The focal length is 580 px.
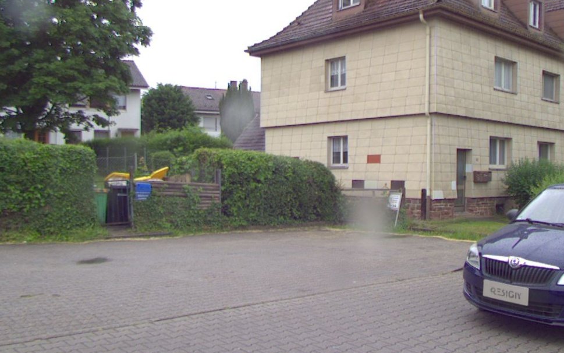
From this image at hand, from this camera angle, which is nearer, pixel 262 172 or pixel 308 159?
pixel 262 172

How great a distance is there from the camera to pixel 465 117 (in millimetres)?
18484

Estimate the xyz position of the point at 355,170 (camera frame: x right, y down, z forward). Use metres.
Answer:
(2.55, -0.17, 19.75)

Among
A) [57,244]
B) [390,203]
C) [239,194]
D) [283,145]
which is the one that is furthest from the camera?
[283,145]

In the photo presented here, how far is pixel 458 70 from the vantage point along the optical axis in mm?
17971

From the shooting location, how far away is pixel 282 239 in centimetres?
1330

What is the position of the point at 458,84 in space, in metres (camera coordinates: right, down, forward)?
(5.50, -2.74, 17.96)

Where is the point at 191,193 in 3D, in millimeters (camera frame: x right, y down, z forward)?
(-2287, 420, 14746)

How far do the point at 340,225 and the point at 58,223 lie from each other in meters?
8.15

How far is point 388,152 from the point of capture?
18.7 meters

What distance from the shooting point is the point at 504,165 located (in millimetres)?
20689

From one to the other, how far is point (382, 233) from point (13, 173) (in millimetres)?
9032

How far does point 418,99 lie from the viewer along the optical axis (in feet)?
57.9

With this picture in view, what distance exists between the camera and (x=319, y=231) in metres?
15.8

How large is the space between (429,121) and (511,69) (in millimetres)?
5473

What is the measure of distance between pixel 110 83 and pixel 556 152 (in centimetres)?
1936

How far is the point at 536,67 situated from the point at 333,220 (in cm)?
1000

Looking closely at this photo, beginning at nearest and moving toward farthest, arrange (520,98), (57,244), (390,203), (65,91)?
(57,244) < (390,203) < (520,98) < (65,91)

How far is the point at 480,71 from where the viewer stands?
18827 millimetres

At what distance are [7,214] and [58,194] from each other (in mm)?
1057

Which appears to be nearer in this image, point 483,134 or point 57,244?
point 57,244

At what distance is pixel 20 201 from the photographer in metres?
12.1

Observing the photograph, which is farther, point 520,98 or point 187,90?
point 187,90
